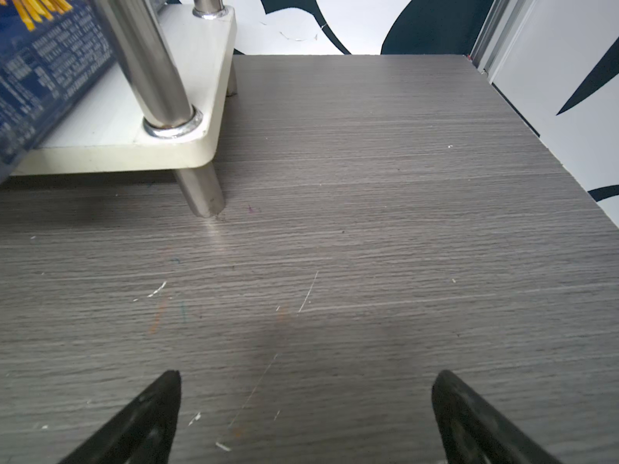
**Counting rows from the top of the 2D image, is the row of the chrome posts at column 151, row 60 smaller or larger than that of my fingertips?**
The row number is smaller for the chrome posts at column 151, row 60.

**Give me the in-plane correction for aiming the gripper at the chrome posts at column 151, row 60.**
Move 7.4 centimeters to the left and 10.1 centimeters up.

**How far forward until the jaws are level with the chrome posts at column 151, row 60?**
7.4 centimeters.

